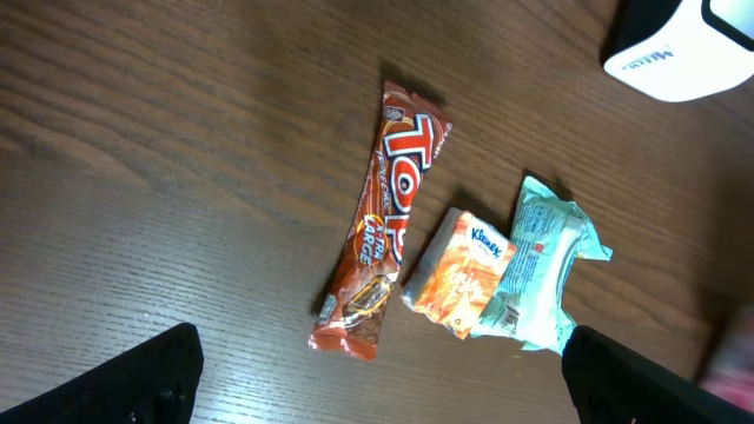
**Question:** How far ahead of your fingertips is the red snack packet @ (415, 128), counting only the way the gripper faces? Measure in cm.
**Answer:** Looks like 15.5 centimetres.

**Question:** What move in the plane at right angles to the fingers makes the tool tip face the red snack packet @ (415, 128) head-on? Measure in cm.
**Answer:** 2.1 centimetres to the right and 1.7 centimetres up, roughly.

